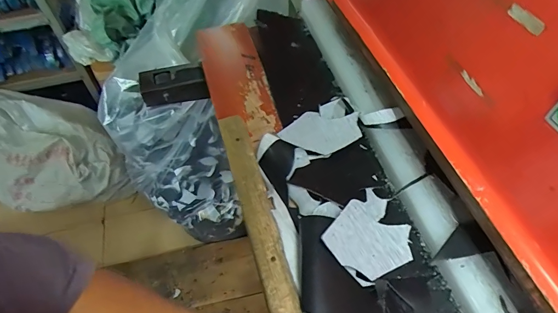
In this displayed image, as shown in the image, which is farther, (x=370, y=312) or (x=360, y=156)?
(x=360, y=156)

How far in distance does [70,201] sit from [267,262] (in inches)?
54.37

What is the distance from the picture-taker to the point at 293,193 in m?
0.508

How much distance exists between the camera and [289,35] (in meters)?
0.741

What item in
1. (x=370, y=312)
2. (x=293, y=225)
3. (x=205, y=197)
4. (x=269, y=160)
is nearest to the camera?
(x=370, y=312)

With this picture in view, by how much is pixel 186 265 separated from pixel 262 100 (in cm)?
93.8

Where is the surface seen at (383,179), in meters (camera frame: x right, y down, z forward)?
(0.166, 0.036, 0.564)

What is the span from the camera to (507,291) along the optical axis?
16.65 inches

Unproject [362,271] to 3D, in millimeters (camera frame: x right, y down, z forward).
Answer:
(106, 146, 450)

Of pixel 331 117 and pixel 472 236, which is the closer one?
pixel 472 236

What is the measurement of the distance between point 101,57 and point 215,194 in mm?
581

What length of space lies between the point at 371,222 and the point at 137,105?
2.065ft

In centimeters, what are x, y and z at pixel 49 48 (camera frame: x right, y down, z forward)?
(-85.2, -39.9, 131.4)

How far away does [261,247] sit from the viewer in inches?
17.31

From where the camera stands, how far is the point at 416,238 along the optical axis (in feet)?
1.649

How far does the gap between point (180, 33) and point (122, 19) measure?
1.189 feet

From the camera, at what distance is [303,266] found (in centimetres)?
45.5

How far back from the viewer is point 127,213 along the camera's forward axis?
1579mm

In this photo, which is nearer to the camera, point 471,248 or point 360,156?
point 471,248

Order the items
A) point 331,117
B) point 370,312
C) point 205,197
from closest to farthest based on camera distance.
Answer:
1. point 370,312
2. point 331,117
3. point 205,197

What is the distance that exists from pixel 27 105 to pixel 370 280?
1.419 m

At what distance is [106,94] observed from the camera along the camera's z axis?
0.883 metres

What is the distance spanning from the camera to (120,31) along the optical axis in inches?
44.45
